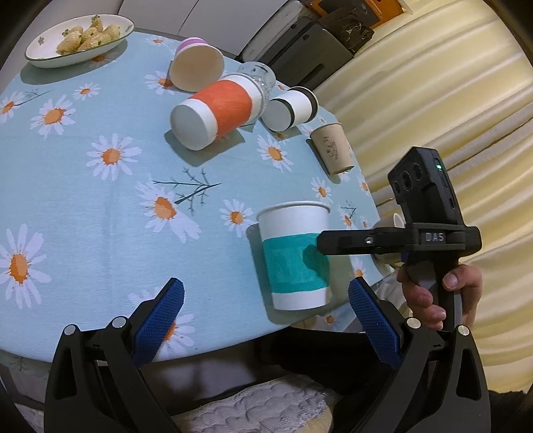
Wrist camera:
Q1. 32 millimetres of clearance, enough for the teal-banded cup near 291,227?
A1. No

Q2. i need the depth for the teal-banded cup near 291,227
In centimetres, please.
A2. Its depth is about 16.7 centimetres.

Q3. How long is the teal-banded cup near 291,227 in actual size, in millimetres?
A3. Somewhere around 92 millimetres.

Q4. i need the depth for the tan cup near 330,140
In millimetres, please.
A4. Approximately 341 millimetres.

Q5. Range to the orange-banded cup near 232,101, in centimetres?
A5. It's roughly 18.1 centimetres from the lens.

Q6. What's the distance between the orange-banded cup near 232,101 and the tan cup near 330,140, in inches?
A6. They're about 8.7 inches apart.

